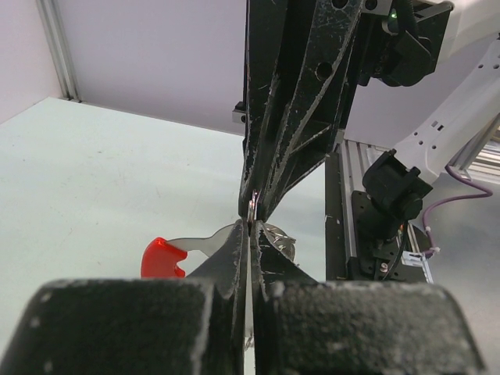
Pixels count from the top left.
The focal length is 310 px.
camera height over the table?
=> 38.4 centimetres
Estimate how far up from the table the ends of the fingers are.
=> 27.2 centimetres
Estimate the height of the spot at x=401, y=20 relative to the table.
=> 34.3 centimetres
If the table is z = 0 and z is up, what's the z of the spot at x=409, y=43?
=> 32.9 centimetres
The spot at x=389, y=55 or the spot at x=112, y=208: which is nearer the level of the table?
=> The spot at x=112, y=208
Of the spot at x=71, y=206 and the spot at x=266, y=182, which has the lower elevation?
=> The spot at x=71, y=206
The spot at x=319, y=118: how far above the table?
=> 30.0 centimetres
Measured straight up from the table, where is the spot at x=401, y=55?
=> 31.9 centimetres
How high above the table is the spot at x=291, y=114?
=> 31.5 centimetres
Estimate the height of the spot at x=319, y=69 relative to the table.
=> 33.3 centimetres
